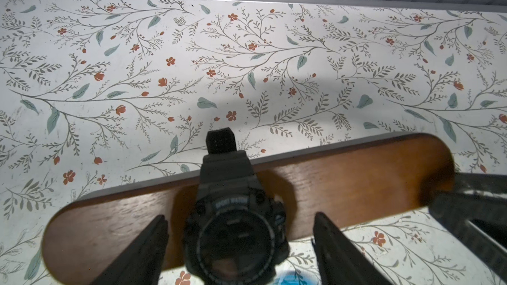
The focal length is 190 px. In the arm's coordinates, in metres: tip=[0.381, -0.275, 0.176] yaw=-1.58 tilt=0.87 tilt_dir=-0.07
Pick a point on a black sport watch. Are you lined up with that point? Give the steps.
Black sport watch: pixel (236, 246)
Where the gripper would land if lowered straight down: (237, 223)
Error right in the image: about -0.001 m
Error up in the image: about -0.008 m
Image right, in the arm's axes = (cos(yaw), sin(yaw)) = (cos(-1.58), sin(-1.58)) = (-0.009, -1.000)
Image up, in the arm's axes = (-sin(yaw), cos(yaw)) = (1.000, -0.009)
Move = error right * image right + error up * image up = -0.001 * (-0.009, -1.000) + (-0.008) * (1.000, -0.009) = (-0.008, 0.001) m
Goal = tip + move = (0.381, -0.275) + (-0.008, 0.001) = (0.373, -0.274) m
Length of the move = sqrt((-0.008)^2 + 0.001^2) = 0.008 m
Lined up (within 0.02 m)? 0.008 < 0.02, so yes
